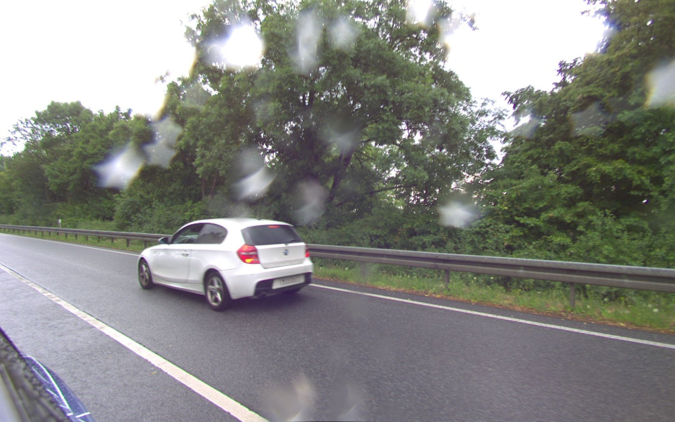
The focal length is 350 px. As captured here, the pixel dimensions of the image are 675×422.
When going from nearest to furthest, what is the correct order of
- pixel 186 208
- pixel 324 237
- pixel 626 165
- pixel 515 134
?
pixel 324 237, pixel 626 165, pixel 515 134, pixel 186 208

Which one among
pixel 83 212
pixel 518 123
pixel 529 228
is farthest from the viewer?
pixel 83 212

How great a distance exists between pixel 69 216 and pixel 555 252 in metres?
37.7

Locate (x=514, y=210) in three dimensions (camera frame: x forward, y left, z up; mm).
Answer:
(8667, -4503, -11)

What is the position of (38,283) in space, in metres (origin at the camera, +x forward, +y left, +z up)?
(7.89, 6.60, -1.61)

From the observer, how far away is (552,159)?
922 cm

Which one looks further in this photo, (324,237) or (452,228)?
(452,228)

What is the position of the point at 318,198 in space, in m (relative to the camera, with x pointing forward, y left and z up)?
(13.52, 0.52, 0.42)

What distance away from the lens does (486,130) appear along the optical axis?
11.2m

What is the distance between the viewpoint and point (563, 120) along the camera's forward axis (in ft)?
30.1

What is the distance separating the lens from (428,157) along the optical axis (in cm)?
934

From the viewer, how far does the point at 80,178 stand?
95.2 feet

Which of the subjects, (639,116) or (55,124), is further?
(55,124)

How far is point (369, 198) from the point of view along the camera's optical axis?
1377 centimetres

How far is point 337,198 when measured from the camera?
44.3ft

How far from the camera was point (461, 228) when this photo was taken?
29.6 feet

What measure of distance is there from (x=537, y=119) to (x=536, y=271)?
5458 millimetres

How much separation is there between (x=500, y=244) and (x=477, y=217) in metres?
2.43

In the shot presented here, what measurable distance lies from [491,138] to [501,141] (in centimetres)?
80

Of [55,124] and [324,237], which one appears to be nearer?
[324,237]

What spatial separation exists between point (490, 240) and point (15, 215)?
5953 centimetres

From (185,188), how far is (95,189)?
47.7 feet

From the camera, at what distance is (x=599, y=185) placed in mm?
7772
